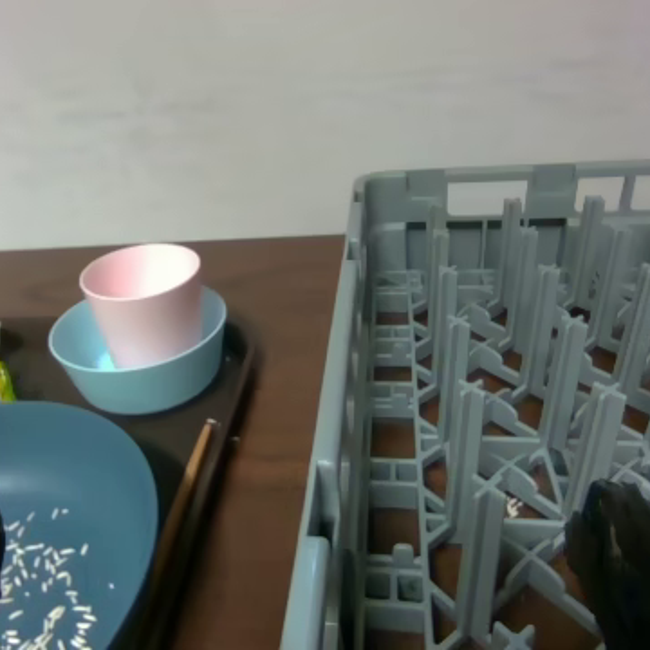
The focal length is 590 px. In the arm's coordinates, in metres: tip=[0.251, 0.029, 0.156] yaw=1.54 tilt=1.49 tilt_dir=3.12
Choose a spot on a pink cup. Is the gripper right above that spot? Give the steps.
Pink cup: pixel (161, 309)
Spot straight below the gripper: below the image
Error right in the image ≈ -0.080 m
Error up in the image ≈ 0.241 m
Image right, in the arm's axes = (cos(yaw), sin(yaw)) = (cos(1.54), sin(1.54)) = (0.031, 1.000)
Image up, in the arm's axes = (-sin(yaw), cos(yaw)) = (-1.000, 0.031)
Move = error right × image right + error up × image up = -0.080 × (0.031, 1.000) + 0.241 × (-1.000, 0.031) = (-0.243, -0.073) m
Goal = tip + move = (0.251, 0.029) + (-0.243, -0.073) = (0.008, -0.044) m
Distance to move = √((-0.243)² + (-0.073)²) = 0.254 m
Lined up (within 0.02 m)? 0.254 ≥ 0.02, so no
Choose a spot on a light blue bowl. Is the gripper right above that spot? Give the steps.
Light blue bowl: pixel (132, 390)
Spot straight below the gripper: below the image
Error right in the image ≈ -0.106 m
Error up in the image ≈ 0.227 m
Image right, in the arm's axes = (cos(yaw), sin(yaw)) = (cos(1.54), sin(1.54)) = (0.031, 1.000)
Image up, in the arm's axes = (-sin(yaw), cos(yaw)) = (-1.000, 0.031)
Move = error right × image right + error up × image up = -0.106 × (0.031, 1.000) + 0.227 × (-1.000, 0.031) = (-0.230, -0.099) m
Goal = tip + move = (0.251, 0.029) + (-0.230, -0.099) = (0.021, -0.070) m
Distance to move = √((-0.230)² + (-0.099)²) = 0.250 m
Lined up (within 0.02 m)? 0.250 ≥ 0.02, so no
